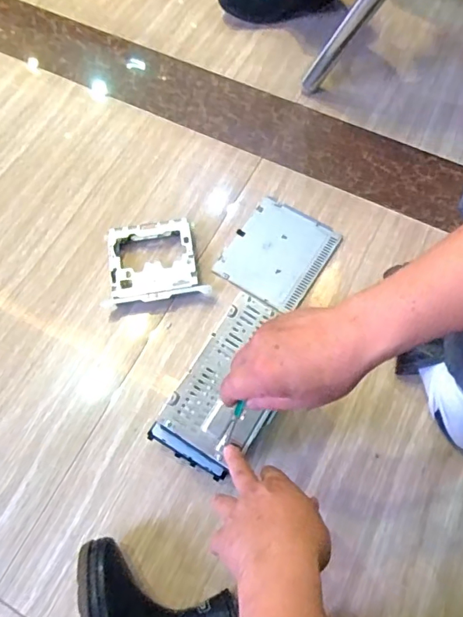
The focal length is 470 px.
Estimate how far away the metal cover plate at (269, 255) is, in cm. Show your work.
Endpoints: (304, 214), (249, 295)
Real span ~ 16.4 cm
Span in pixels = sqrt((304 - 249)**2 + (295 - 214)**2) = 98 px
Depth = focal length * real span / span in pixels = 470 * 16.4 / 98 = 78.7 cm
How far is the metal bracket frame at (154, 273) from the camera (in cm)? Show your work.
Endpoints: (103, 304), (211, 290)
Real span ~ 18.1 cm
Span in pixels = sqrt((211 - 103)**2 + (304 - 290)**2) = 109 px
Depth = focal length * real span / span in pixels = 470 * 18.1 / 109 = 78.0 cm
